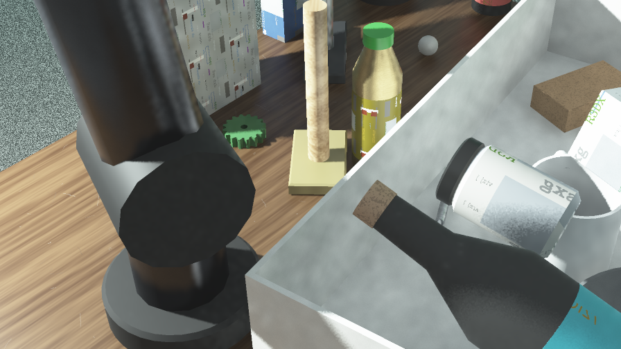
The estimated depth of the gear at (245, 131) from the camera is 959 millimetres.
The estimated depth of the bottle at (375, 90) from the camera is 847 millimetres.
The actual distance between the gear at (245, 131) and the jar at (507, 197) is close to 368 millimetres.
The bottle at (375, 90) lies at a distance from the ball at (427, 45) of about 254 millimetres.
